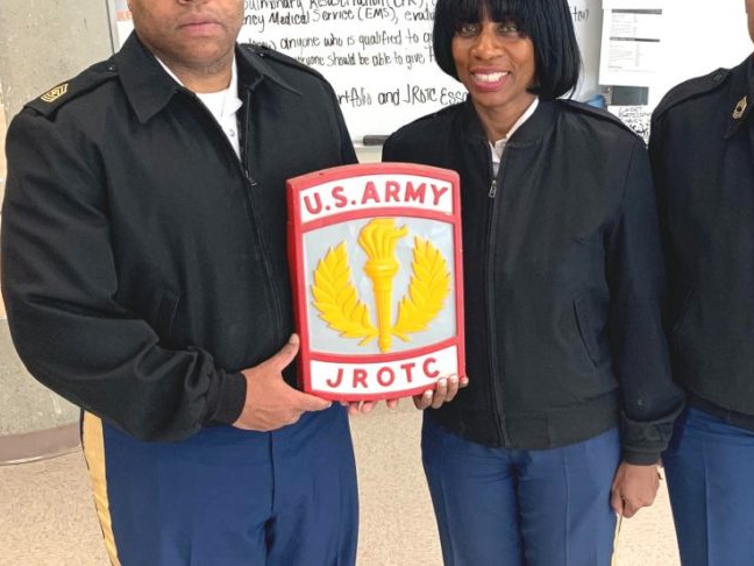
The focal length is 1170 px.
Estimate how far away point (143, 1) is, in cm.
163.7
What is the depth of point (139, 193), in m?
1.638
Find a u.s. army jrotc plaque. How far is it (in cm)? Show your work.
Location: (376, 280)
Endpoints: (374, 163), (378, 398)
Size in pixels = √((378 - 374)² + (398 - 163)²) = 235 px
Physical size ≈ 34.3 cm
Distance from the camera = focal length × physical size / size in pixels = 1170 × 34.3 / 235 = 170.8 cm
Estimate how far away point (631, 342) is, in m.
1.815
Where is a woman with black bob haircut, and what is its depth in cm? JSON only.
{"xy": [541, 288], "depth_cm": 176.0}
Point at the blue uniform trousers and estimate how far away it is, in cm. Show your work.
Location: (227, 494)
Endpoints: (94, 494), (355, 494)
Size in pixels = 355 - 94 = 261 px
Physical size ≈ 39.1 cm
Distance from the camera = focal length × physical size / size in pixels = 1170 × 39.1 / 261 = 175.3 cm
